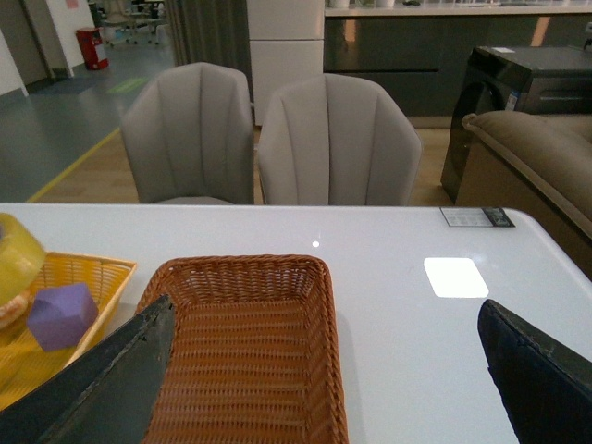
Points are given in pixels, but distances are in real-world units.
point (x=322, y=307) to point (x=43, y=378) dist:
0.357 m
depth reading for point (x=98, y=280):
0.564 m
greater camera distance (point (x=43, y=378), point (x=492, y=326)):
point (x=43, y=378)
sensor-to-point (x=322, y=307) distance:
0.474 m
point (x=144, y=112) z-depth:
1.198 m
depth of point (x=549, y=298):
0.597 m
